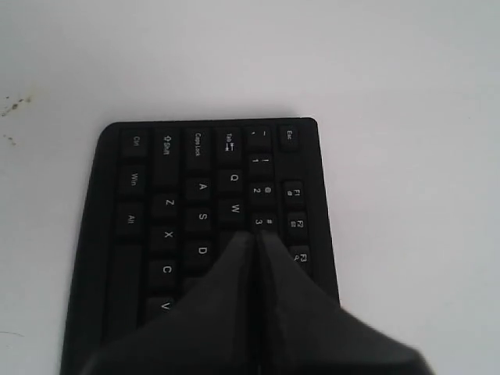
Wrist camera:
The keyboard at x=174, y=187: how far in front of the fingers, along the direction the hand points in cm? 10.7 cm
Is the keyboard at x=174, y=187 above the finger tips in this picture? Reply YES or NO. YES
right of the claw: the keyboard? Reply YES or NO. NO
